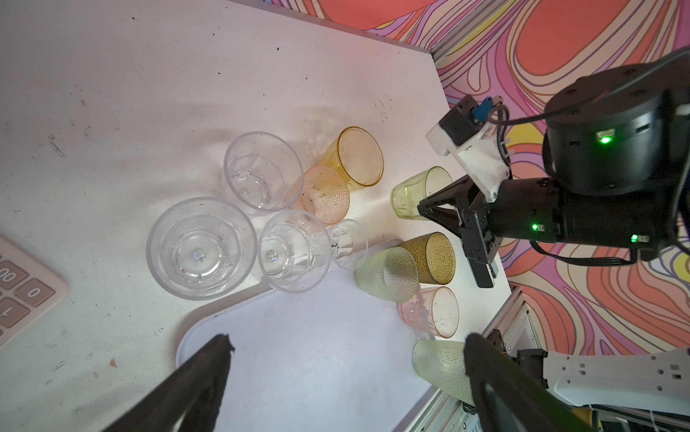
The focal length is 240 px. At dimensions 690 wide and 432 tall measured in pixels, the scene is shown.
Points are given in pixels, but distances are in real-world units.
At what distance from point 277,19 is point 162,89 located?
23.5cm

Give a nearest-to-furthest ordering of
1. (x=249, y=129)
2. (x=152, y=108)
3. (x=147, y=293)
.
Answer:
(x=147, y=293), (x=152, y=108), (x=249, y=129)

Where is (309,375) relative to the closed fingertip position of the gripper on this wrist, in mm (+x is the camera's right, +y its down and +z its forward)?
(-50, 152, 227)

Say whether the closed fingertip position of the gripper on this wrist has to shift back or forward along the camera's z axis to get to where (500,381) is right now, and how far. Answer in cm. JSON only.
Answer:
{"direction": "back", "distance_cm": 2.1}

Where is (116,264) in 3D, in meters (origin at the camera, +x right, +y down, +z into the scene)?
(-0.228, 0.048, 0.238)

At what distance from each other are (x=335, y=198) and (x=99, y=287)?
260mm

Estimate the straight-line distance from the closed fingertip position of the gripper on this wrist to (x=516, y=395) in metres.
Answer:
0.055

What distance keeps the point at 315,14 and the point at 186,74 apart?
1.032ft

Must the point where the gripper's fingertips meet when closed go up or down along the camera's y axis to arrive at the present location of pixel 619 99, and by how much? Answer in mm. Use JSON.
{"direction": "up", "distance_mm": 115}

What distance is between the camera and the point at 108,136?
0.255 metres

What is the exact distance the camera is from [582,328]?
0.635 meters

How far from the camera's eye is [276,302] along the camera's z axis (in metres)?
0.316

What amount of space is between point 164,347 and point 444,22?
868 mm

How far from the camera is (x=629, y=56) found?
48.2 cm

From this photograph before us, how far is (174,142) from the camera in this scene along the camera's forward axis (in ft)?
0.946

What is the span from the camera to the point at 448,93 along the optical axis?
77.6 centimetres

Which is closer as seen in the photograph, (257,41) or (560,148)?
(560,148)

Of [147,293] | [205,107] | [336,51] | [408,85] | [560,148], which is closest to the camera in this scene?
[560,148]

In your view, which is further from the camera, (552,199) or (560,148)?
(552,199)

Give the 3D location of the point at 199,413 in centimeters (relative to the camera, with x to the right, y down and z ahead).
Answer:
(-4.9, 6.2, 7.9)

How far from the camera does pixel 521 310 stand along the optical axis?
2.313 ft

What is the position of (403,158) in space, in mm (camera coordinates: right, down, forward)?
(125, -112, 538)

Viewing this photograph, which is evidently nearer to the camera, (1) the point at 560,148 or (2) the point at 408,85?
(1) the point at 560,148

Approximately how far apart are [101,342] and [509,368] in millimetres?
320

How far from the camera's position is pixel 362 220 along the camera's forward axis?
1.423ft

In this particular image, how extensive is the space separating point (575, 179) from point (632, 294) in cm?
64.3

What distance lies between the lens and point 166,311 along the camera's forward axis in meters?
0.252
